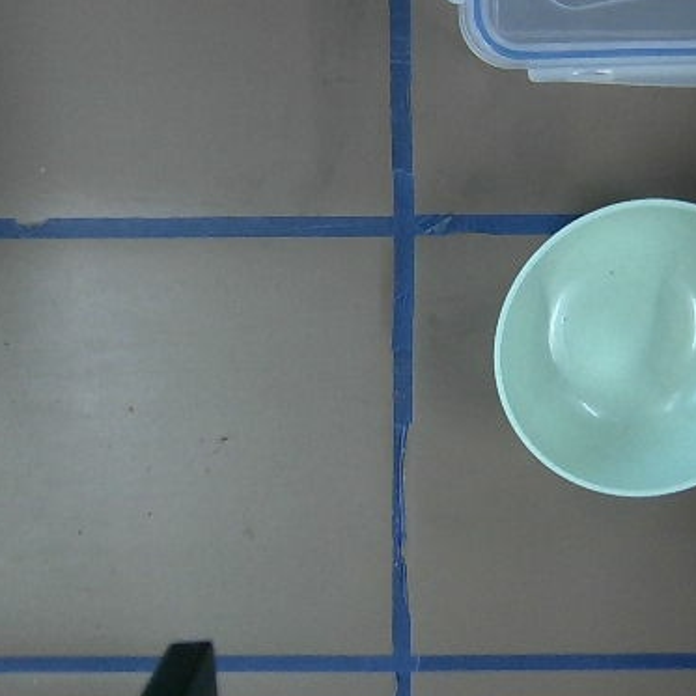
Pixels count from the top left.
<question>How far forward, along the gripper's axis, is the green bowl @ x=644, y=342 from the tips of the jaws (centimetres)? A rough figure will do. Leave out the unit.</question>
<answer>28</answer>
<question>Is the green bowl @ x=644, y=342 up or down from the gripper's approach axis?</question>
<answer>up</answer>
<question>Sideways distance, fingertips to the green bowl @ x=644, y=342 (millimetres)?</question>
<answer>102 to the right</answer>
